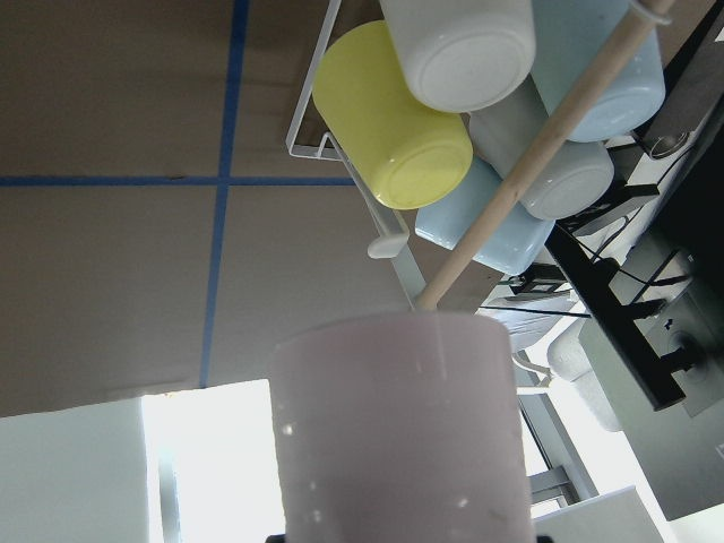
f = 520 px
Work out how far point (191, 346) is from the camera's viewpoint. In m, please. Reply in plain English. Point (191, 346) sits about 0.648m away.
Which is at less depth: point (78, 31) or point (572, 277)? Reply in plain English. I'd say point (78, 31).
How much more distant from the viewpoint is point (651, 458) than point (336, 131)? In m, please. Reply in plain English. By about 0.493m.
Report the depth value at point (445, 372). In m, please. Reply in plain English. The depth is 0.113m.
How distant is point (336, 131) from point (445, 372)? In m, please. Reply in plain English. About 0.210m apart.
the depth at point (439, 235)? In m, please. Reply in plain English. It's about 0.388m away.
